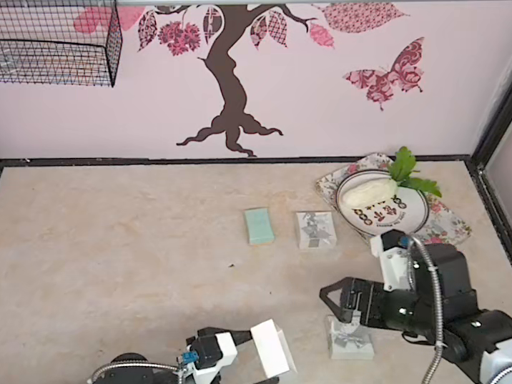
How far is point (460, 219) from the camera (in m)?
1.107
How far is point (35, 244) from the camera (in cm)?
108.0
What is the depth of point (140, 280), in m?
1.029
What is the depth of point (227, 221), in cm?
112.0
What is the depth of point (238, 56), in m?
1.076
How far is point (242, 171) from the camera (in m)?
1.222
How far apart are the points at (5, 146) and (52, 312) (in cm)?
51.1
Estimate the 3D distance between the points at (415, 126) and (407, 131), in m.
0.022
